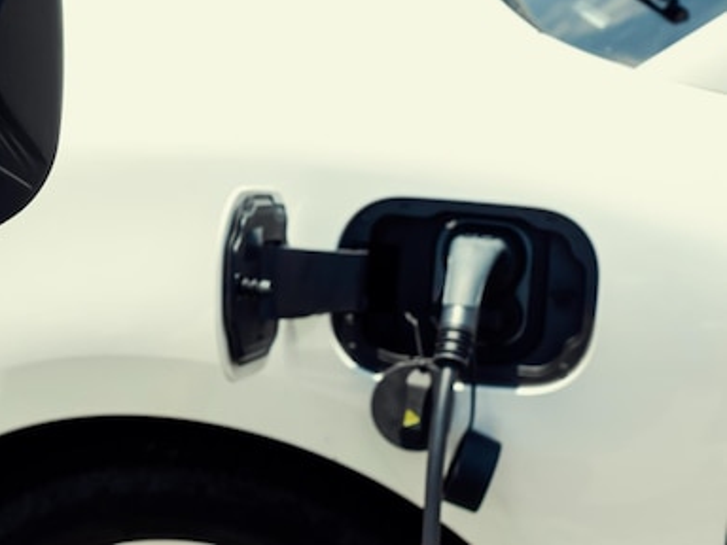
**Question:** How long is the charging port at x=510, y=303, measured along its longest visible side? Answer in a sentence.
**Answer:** The longest side of the charging port at x=510, y=303 is approximately 0.22 m.

